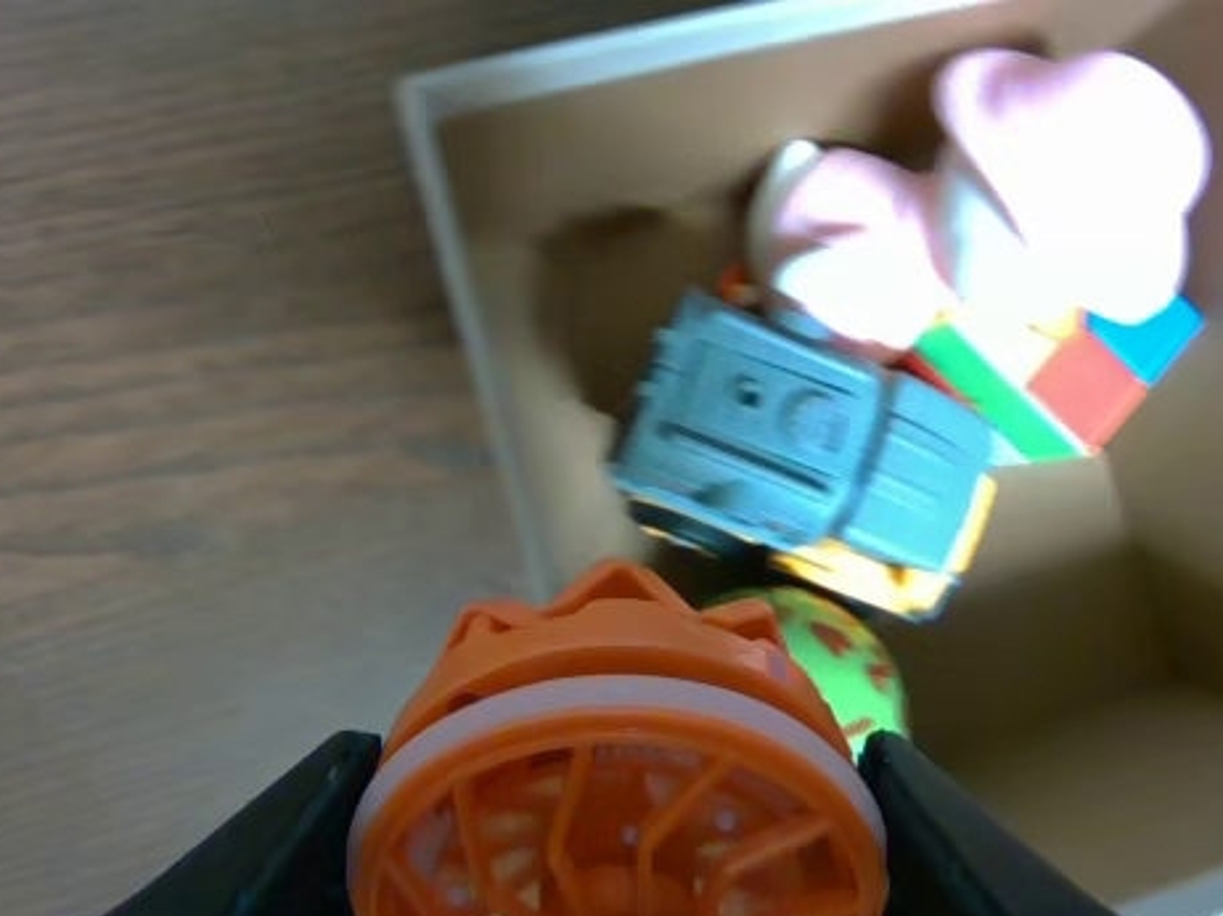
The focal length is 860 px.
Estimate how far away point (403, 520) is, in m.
0.244
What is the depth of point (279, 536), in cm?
24.0
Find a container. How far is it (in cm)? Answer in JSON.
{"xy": [1174, 665], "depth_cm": 26.0}
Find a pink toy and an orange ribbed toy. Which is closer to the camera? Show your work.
Pink toy: at (1033, 234), depth ≈ 16.9 cm
Orange ribbed toy: at (615, 806), depth ≈ 7.6 cm
Compare the depths: 7.6 < 16.9
Closer: orange ribbed toy
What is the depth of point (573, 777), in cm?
7.4
